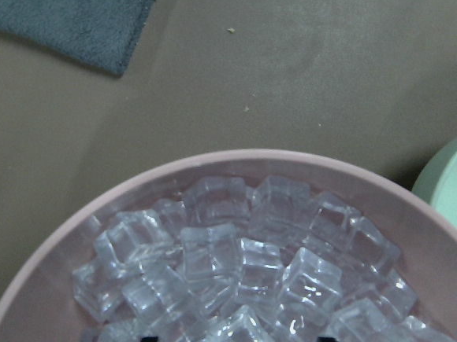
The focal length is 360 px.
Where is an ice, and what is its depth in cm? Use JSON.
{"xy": [210, 247], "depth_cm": 16.3}
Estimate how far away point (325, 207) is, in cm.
16.4
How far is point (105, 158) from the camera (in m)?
0.22
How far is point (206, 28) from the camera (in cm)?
22.6
